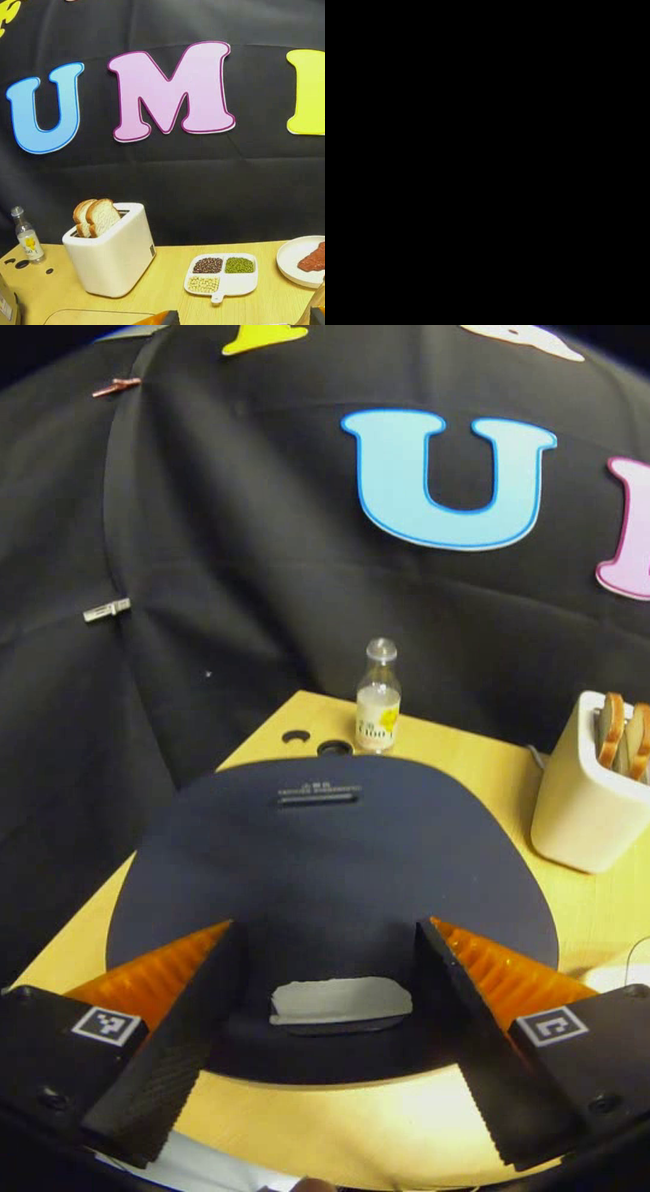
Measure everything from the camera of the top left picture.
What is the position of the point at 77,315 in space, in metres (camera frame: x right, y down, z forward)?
(-0.166, 0.273, 0.354)

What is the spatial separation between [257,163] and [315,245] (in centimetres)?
32.2

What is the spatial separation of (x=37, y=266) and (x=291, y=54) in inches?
41.78

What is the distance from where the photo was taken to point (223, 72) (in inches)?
27.85

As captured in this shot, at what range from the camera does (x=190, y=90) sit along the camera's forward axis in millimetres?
729

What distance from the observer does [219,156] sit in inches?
29.40

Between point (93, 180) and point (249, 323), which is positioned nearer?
point (249, 323)

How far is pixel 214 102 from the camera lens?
0.726m

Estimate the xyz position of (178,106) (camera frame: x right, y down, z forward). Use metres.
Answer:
(0.040, -0.183, 0.741)

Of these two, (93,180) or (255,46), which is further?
(93,180)

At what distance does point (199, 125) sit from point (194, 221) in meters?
0.333

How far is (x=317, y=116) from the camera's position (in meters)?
0.684

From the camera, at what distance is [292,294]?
0.387 meters

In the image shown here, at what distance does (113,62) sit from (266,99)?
1.571ft

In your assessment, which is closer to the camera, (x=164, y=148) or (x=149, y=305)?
(x=149, y=305)

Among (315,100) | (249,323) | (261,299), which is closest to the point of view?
(249,323)

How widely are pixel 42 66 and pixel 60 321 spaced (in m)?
0.844

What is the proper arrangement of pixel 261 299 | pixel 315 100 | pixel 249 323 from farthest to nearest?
pixel 315 100 > pixel 261 299 > pixel 249 323

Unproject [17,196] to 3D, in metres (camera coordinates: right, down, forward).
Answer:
(-0.557, 0.112, 0.855)

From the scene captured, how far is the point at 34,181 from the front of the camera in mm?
840

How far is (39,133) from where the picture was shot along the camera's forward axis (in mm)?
813

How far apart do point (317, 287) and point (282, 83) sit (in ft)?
2.101

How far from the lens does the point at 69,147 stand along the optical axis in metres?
0.804
